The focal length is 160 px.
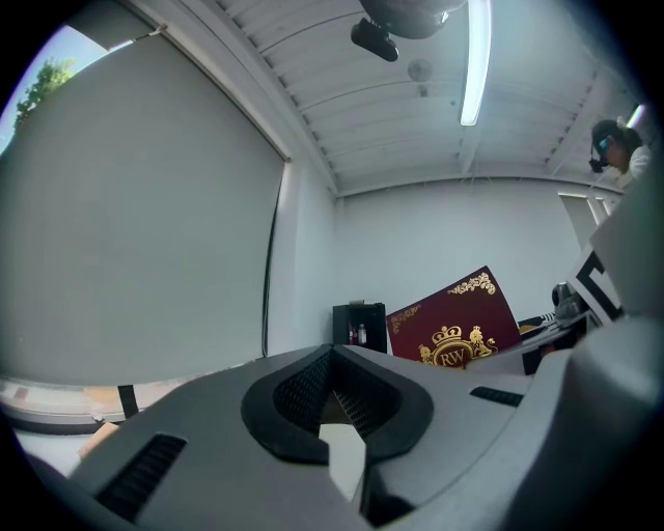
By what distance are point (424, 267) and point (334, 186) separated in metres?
1.675

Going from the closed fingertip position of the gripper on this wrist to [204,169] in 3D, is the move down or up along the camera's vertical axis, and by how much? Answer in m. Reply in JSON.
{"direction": "up", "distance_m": 0.648}

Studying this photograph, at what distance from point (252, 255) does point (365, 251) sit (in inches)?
57.46

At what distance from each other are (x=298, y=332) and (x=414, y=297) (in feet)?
4.678

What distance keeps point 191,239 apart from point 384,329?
64.91 inches

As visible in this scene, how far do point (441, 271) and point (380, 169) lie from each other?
1648 mm

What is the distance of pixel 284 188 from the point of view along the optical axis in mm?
1447

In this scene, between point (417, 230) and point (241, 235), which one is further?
point (417, 230)

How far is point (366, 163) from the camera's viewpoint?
6.324 feet

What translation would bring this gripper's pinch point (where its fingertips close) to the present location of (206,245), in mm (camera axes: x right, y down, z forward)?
(-736, -175, 658)

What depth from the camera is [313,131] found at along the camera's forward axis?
57.57 inches

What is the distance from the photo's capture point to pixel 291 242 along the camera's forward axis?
125.2 centimetres

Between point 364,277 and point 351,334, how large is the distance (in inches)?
33.29

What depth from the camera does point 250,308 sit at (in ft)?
3.418

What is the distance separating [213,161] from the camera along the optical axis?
0.756m

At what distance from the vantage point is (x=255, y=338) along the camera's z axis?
40.95 inches

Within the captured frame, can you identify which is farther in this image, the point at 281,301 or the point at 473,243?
the point at 473,243

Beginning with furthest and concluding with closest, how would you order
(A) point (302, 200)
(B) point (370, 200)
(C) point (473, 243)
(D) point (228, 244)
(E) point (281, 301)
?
(B) point (370, 200)
(C) point (473, 243)
(A) point (302, 200)
(E) point (281, 301)
(D) point (228, 244)

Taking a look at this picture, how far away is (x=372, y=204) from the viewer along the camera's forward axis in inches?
87.82

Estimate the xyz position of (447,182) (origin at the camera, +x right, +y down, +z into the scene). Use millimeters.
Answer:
(1767, -1289, 1901)

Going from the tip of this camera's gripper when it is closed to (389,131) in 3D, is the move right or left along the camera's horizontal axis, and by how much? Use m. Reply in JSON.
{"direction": "right", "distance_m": 0.659}

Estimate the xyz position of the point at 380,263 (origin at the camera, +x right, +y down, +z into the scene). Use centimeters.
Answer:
(63.3, -2.8, 200.2)

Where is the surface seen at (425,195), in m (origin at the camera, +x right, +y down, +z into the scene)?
(1.378, -1.040, 1.984)

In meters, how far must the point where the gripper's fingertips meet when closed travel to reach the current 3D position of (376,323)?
1.501

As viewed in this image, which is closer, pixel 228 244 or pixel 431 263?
pixel 228 244

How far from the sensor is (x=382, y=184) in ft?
6.790

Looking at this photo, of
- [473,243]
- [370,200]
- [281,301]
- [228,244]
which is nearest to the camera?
[228,244]
